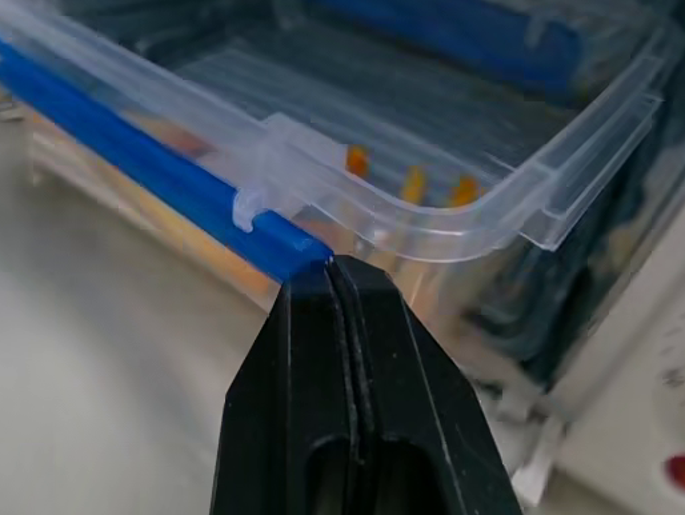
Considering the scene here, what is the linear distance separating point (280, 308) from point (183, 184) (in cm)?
6.3

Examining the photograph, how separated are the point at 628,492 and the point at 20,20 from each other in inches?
9.43

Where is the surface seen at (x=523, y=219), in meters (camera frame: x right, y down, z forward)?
(0.041, -0.009, 0.122)

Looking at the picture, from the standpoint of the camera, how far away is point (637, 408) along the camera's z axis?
0.15 metres

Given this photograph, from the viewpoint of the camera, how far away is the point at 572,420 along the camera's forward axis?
0.527 ft

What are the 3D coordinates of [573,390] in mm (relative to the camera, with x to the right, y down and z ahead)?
(67, 38, 158)

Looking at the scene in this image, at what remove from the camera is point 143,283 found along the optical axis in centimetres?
22.5

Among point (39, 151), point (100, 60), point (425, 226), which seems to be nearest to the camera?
point (425, 226)

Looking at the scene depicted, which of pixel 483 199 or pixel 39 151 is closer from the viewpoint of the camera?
pixel 483 199

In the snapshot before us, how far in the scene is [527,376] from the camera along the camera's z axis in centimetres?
17.2

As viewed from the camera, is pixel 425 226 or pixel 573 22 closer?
pixel 425 226

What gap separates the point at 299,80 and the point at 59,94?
0.17 metres

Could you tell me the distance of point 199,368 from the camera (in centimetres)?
19.6

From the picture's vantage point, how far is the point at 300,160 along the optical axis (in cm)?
11.3

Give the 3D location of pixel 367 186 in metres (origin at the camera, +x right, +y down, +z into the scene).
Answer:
(0.005, -0.014, 0.107)

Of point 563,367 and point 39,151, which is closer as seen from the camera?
point 563,367

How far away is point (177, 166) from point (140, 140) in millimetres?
17

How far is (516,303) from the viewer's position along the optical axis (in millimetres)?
185

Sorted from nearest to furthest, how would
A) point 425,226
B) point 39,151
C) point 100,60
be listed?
point 425,226 → point 100,60 → point 39,151

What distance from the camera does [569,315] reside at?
0.566ft

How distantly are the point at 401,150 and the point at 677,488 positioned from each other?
0.17 meters

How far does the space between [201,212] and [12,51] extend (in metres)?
0.10

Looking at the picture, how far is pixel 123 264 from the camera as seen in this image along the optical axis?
0.23m
